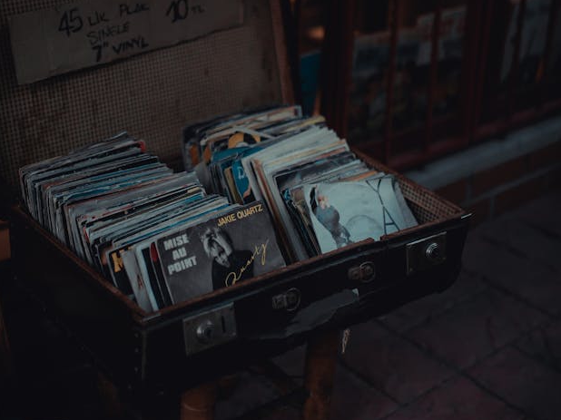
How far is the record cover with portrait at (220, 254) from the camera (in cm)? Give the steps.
Edges: (161, 271), (275, 230)
Real size ≈ 24.0 cm
Size in pixels = √((275 − 161)² + (271 − 230)²) = 121 px
Focal length ≈ 870 px
Distance from the camera = focal length × real size ÷ size in pixels = 870 × 24.0 ÷ 121 = 172.6 cm
